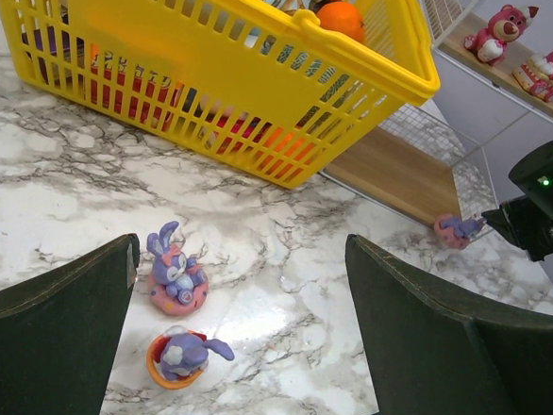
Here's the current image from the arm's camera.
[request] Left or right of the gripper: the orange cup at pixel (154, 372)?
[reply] left
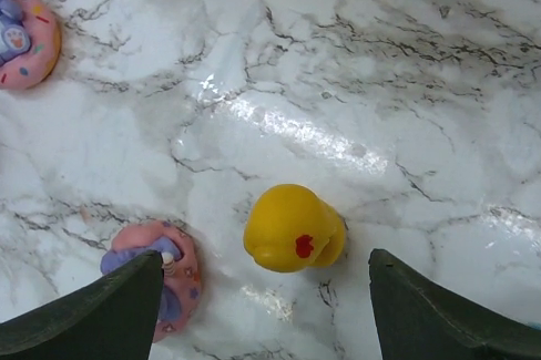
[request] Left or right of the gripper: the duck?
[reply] right
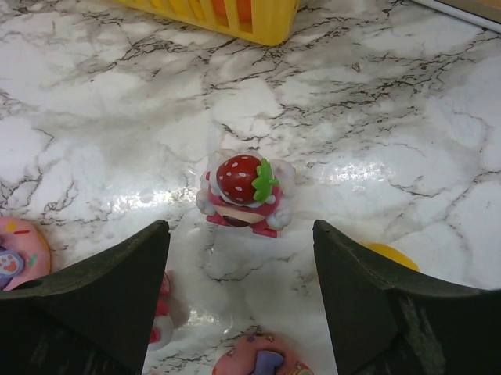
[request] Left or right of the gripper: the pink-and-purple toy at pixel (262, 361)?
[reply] right
